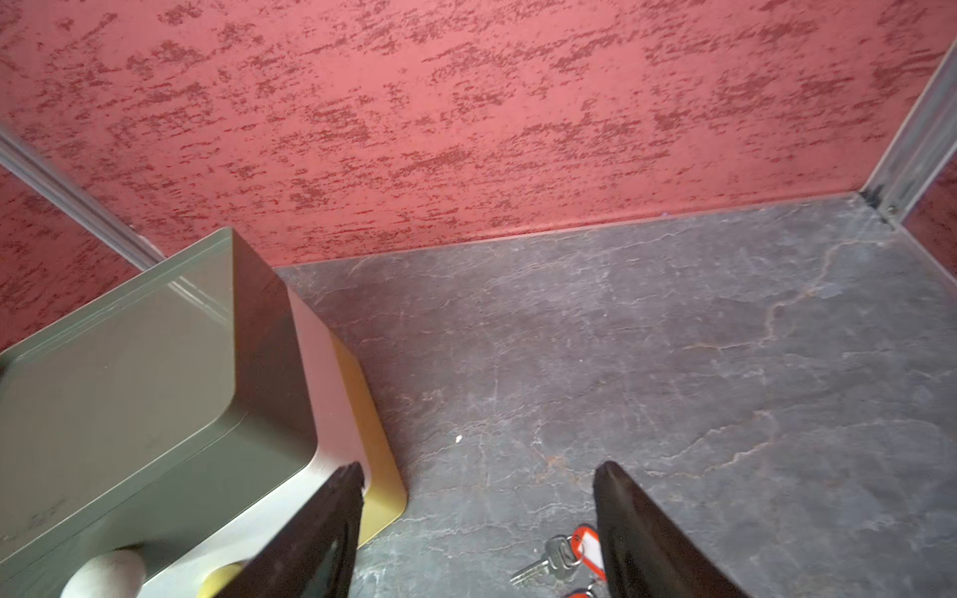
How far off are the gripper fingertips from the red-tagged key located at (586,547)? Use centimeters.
23.3
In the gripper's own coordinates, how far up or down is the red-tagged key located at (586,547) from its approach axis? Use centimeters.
19.6 down
